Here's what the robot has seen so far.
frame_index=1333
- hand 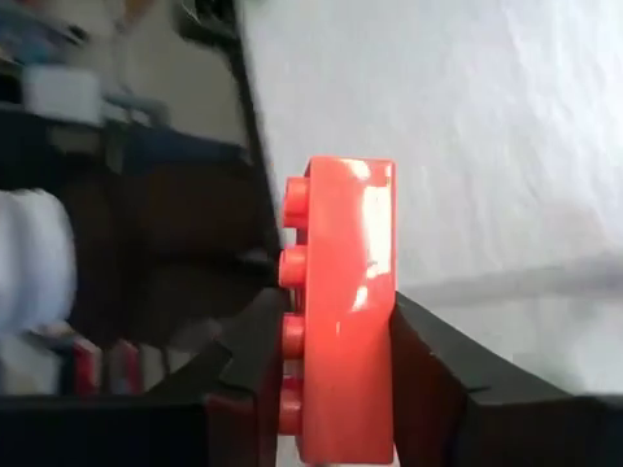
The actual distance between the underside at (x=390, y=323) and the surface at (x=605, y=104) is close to 18 cm.
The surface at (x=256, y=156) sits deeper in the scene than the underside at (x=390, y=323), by 26 cm.
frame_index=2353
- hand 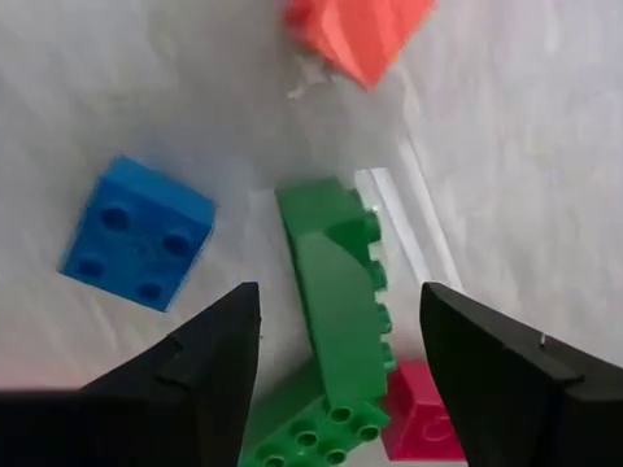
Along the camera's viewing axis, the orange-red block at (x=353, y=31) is 9 cm out.
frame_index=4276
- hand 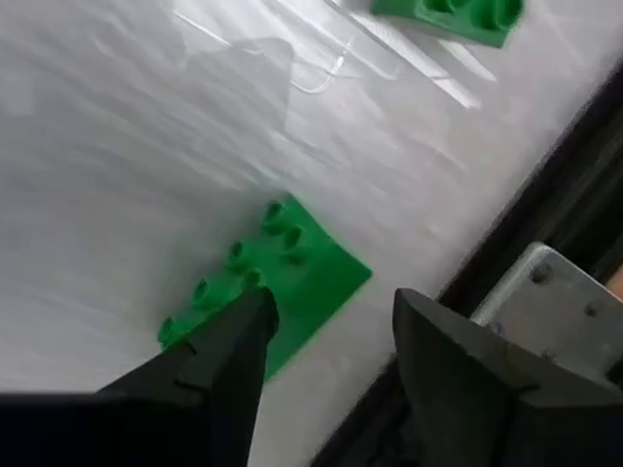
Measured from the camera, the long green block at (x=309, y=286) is 11 cm away.
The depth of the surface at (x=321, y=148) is 13 cm.
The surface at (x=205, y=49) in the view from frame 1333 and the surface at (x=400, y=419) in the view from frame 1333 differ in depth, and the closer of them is the surface at (x=400, y=419) in the view from frame 1333.
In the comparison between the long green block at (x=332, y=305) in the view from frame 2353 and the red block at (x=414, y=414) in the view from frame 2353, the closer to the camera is the long green block.
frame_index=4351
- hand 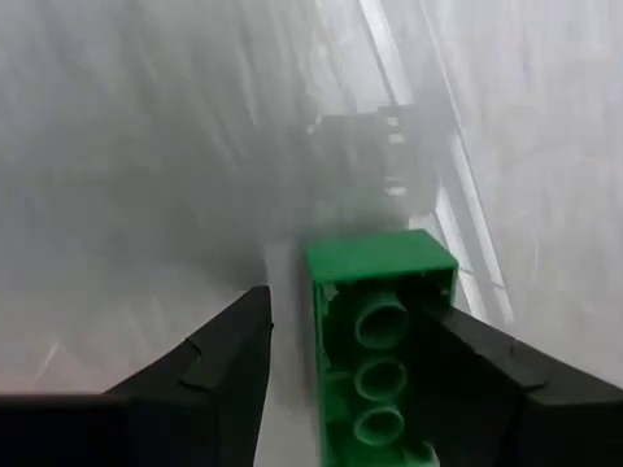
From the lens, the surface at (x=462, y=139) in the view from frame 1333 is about 24 cm away.
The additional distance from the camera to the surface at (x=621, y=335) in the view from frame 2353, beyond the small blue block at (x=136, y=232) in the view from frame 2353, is 8 cm.
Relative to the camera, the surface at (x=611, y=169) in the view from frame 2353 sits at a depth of 15 cm.
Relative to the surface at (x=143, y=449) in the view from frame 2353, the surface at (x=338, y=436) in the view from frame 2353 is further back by 11 cm.
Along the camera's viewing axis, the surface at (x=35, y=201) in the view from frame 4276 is 11 cm out.
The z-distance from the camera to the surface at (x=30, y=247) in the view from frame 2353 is 13 cm.
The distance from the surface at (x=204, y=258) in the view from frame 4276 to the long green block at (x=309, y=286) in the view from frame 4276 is 4 cm.
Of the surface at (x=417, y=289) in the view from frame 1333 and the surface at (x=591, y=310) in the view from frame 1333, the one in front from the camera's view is the surface at (x=591, y=310) in the view from frame 1333.
